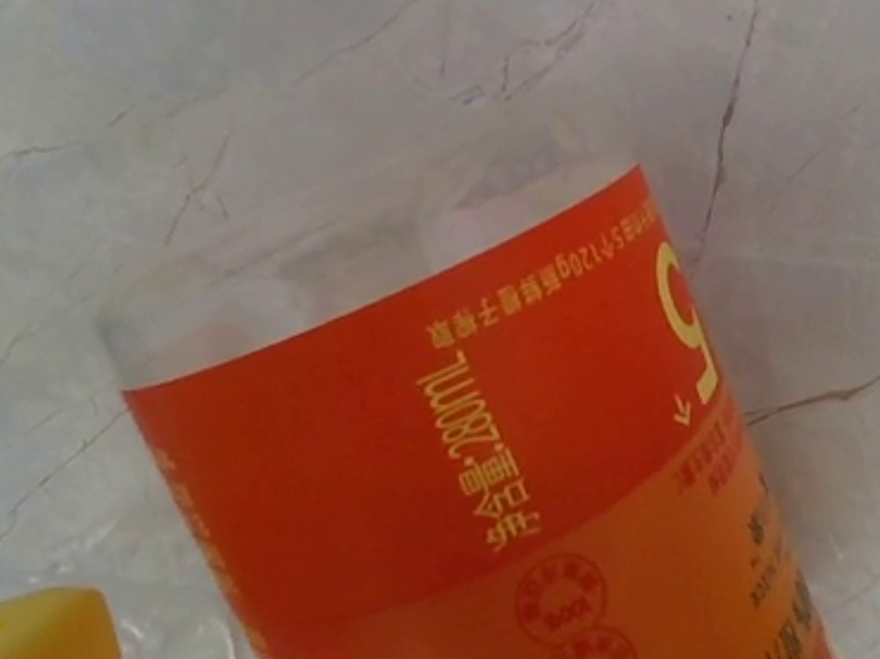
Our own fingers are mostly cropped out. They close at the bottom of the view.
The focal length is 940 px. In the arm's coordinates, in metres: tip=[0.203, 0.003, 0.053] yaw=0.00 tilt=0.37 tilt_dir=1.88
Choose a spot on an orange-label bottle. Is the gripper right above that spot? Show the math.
Orange-label bottle: pixel (495, 515)
Where the gripper would land: (519, 631)
Error right in the picture ≈ 0.000 m
Error up in the picture ≈ 0.017 m
Picture right, in the arm's axes = (cos(yaw), sin(yaw)) = (cos(0.00), sin(0.00)) = (1.000, 0.000)
Picture up, in the arm's axes = (-sin(yaw), cos(yaw)) = (0.000, 1.000)
Move = error right × picture right + error up × picture up = 0.000 × (1.000, 0.000) + 0.017 × (0.000, 1.000) = (0.000, 0.017) m
New position = tip + move = (0.203, 0.003) + (0.000, 0.017) = (0.203, 0.020) m
Distance to move = √(0.000² + 0.017²) = 0.017 m
Lined up (within 0.02 m)? 0.017 < 0.02, so yes
